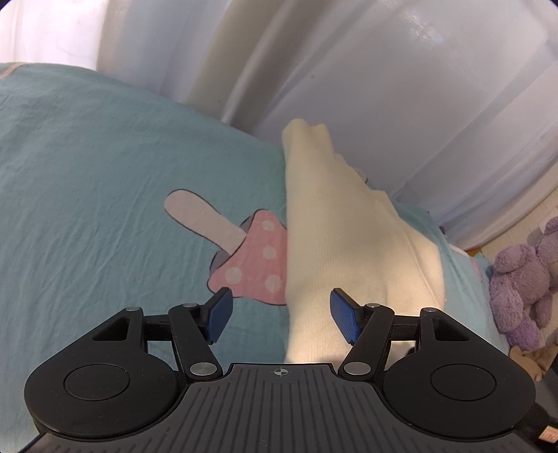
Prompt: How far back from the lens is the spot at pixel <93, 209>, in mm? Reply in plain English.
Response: The camera is separated from the spot at pixel <93, 209> by 174 millimetres.

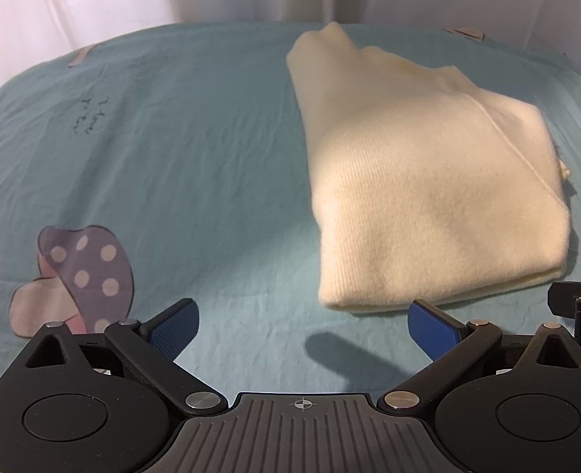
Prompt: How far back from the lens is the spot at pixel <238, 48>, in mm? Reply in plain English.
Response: The camera is separated from the spot at pixel <238, 48> by 377 millimetres.

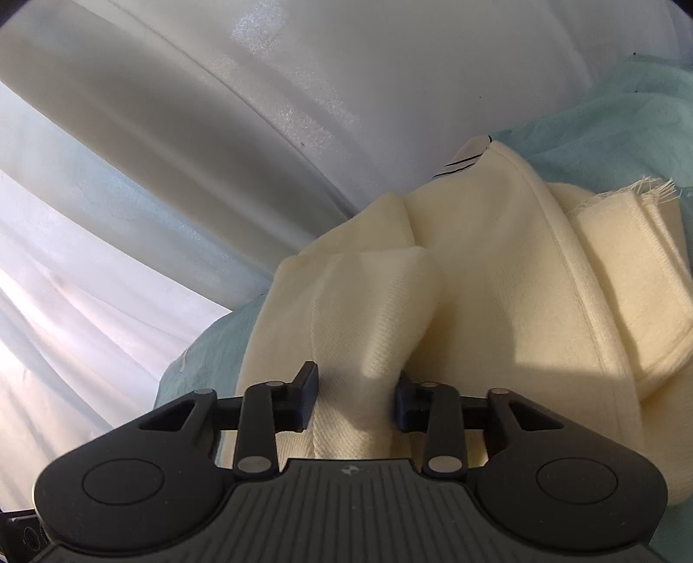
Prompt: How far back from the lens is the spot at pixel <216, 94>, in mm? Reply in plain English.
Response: The camera is separated from the spot at pixel <216, 94> by 304 millimetres.

